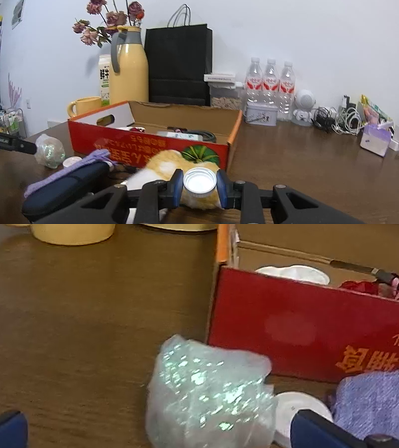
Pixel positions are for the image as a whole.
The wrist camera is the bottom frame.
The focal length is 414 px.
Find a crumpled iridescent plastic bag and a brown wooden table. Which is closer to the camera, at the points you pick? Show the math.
Crumpled iridescent plastic bag: pixel (207, 404), depth: about 16.8 cm
Brown wooden table: pixel (30, 318), depth: about 29.7 cm
Depths: 16.8 < 29.7
Closer to the camera: crumpled iridescent plastic bag
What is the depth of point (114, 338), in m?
0.286
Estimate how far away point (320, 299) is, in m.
0.227
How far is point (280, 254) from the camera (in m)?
0.446
